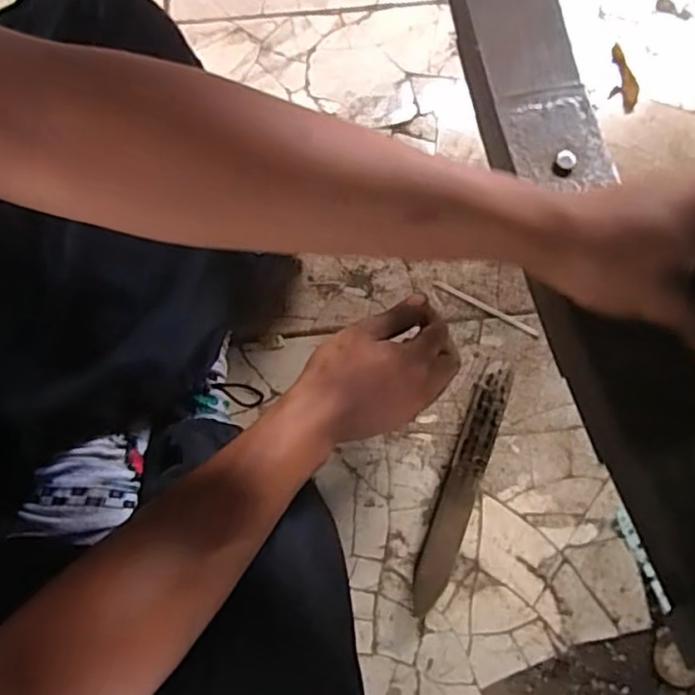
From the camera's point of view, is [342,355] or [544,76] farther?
[342,355]

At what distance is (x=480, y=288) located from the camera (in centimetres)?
63.7

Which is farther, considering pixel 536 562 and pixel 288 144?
pixel 536 562

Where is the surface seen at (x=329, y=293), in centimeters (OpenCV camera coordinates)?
(-1.8, -5.3, 63.4)

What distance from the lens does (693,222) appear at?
30.3 centimetres

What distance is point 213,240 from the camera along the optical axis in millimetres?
340

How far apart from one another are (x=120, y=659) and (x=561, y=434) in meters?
0.415

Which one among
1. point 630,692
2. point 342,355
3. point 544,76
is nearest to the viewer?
point 544,76

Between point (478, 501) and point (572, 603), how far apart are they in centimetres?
11.3

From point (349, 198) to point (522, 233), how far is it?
0.284 feet

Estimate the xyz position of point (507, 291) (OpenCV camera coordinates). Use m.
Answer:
(0.158, -0.055, 0.636)

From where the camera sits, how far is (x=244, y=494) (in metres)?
0.408

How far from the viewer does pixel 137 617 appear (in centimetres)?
34.9

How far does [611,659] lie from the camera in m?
0.539

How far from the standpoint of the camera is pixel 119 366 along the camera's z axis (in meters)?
0.464

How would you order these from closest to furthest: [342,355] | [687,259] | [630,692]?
[687,259] < [342,355] < [630,692]

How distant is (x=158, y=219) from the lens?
326 millimetres

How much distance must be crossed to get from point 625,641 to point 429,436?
0.770ft

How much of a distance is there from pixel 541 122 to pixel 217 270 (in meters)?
0.250

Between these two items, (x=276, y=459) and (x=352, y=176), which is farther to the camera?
(x=276, y=459)

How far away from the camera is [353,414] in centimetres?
46.5

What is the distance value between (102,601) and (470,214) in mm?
282

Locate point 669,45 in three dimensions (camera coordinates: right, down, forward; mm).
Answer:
(364, -342, 730)
